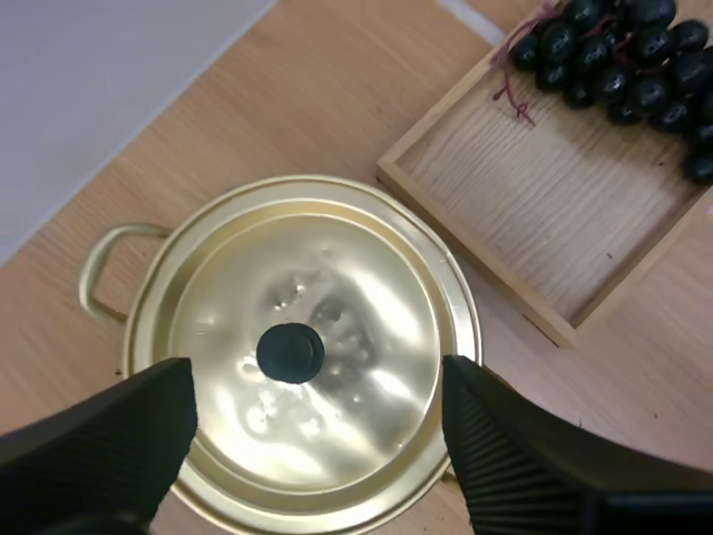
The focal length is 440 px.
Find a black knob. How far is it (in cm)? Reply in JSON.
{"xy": [291, 351], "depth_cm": 17.8}
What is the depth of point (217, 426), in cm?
20.5
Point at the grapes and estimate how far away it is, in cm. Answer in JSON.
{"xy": [624, 57], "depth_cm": 24.5}
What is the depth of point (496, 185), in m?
0.275
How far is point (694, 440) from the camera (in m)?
0.253
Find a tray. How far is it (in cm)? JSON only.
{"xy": [534, 212], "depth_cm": 27.1}
